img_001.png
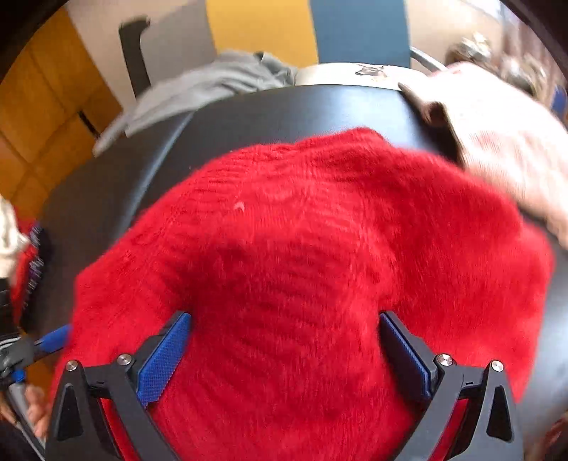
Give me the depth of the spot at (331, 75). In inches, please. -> The depth is 18.8 inches.
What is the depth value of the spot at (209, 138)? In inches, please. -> 10.9 inches from the camera.
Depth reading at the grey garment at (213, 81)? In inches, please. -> Maybe 20.7 inches.
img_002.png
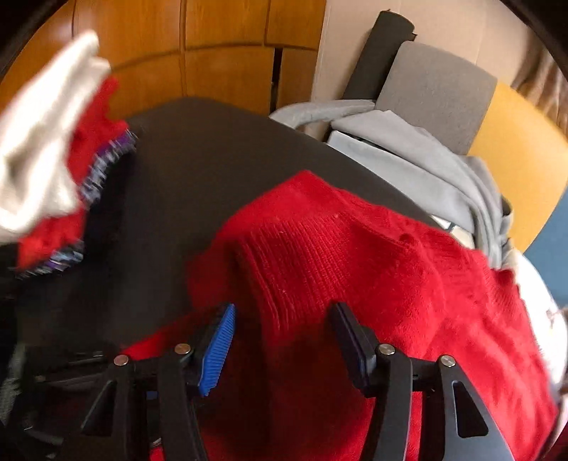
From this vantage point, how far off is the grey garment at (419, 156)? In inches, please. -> Roughly 17.8 inches from the viewpoint.
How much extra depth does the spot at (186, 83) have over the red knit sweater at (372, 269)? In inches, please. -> Around 17.3 inches deeper.
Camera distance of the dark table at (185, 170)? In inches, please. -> About 11.2 inches.
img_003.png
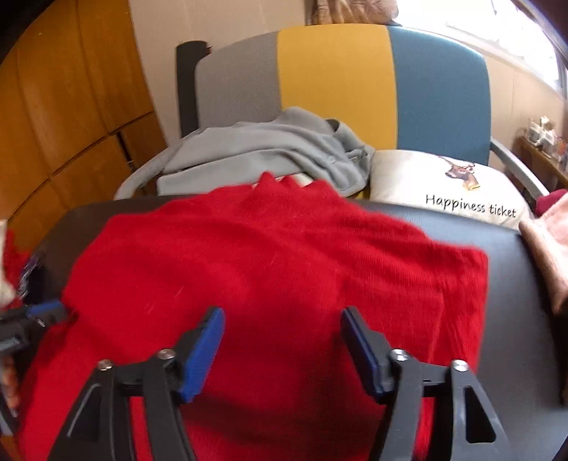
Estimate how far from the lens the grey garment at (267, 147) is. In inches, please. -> 21.9 inches, roughly.
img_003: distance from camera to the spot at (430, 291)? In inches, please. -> That's 4.8 inches.
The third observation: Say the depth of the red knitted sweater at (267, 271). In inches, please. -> Looks like 6.0 inches.
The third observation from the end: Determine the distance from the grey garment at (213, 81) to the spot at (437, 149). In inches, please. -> The distance is about 26.4 inches.
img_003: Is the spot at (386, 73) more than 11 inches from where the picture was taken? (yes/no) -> Yes
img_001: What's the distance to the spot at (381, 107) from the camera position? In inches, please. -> About 9.7 inches.
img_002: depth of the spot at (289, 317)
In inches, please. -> Looks like 4.7 inches.
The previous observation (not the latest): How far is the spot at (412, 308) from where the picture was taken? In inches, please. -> Somewhere near 4.4 inches.
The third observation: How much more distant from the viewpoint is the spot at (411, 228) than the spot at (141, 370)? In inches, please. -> My estimate is 4.4 inches.
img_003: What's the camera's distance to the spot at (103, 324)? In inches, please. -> The spot at (103, 324) sits about 5.1 inches away.
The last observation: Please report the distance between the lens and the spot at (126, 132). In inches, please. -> 36.5 inches or so.
